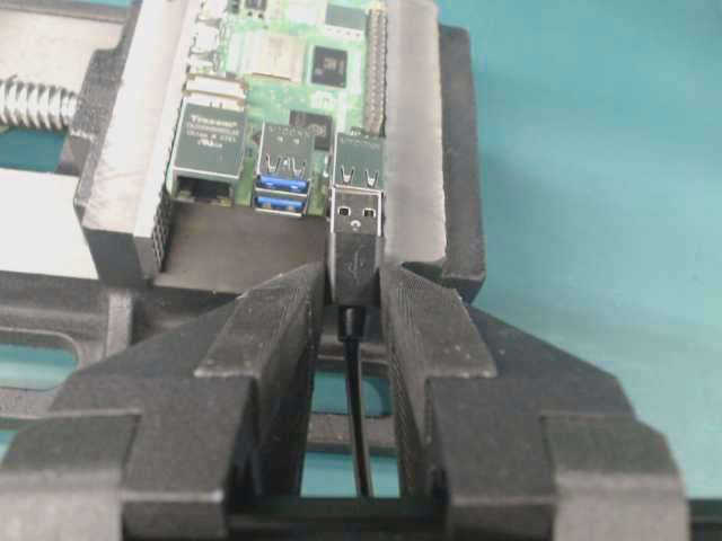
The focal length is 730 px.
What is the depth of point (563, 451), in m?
0.075
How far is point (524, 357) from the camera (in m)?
0.097
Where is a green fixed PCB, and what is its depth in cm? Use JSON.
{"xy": [279, 62], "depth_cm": 21.2}
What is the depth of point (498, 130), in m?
0.296
